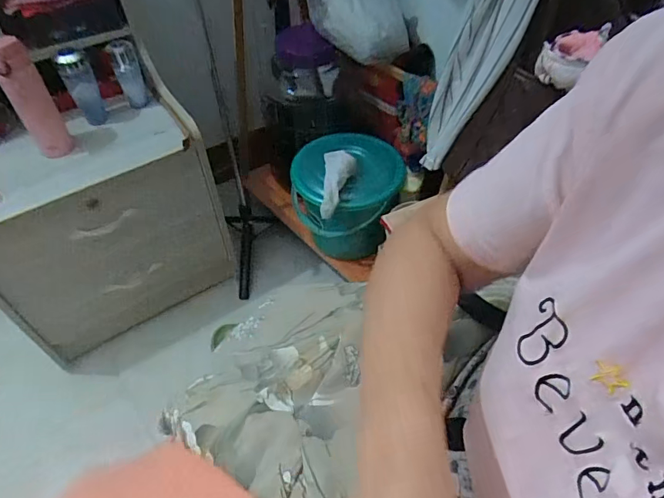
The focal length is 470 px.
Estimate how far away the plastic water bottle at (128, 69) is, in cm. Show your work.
Edges: (117, 39), (139, 109)
Actual span ≈ 15.3 cm
Span in pixels = √((139 - 117)² + (109 - 39)²) = 73 px
Depth = focal length × actual span / span in pixels = 470 × 15.3 / 73 = 98.5 cm
